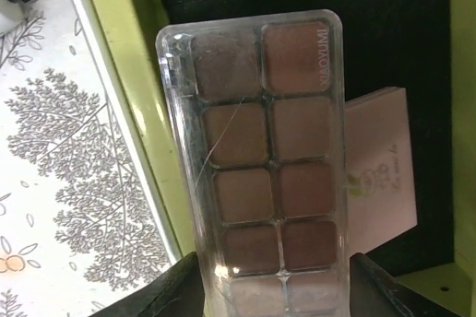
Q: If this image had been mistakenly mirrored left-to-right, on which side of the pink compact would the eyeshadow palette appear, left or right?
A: Right.
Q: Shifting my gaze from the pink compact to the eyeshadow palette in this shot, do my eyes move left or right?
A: Left.
